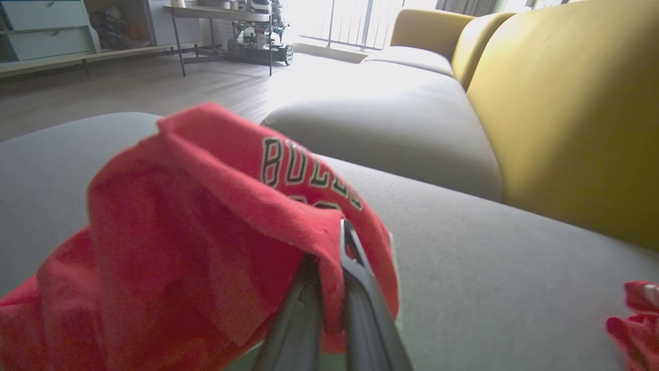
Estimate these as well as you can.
How much farther the surface at x=540, y=218 is than the surface at x=59, y=357 from the camera: 243 mm.
For the surface at x=67, y=169 versus the surface at x=535, y=265, closer to the camera is the surface at x=535, y=265.
The scene depth at the surface at x=556, y=158 is 413 mm.
From the surface at x=404, y=255 to the surface at x=540, y=218 it is 242 mm.
The distance between the lens and the surface at x=371, y=197 is 302 mm.
The distance between the lens and the surface at x=404, y=255 is 230 mm.
The Euclidean distance from the surface at x=67, y=169 to the surface at x=535, y=265 measures 514 mm.
The distance of the surface at x=556, y=158 from the surface at x=371, y=197 is about 346 mm.
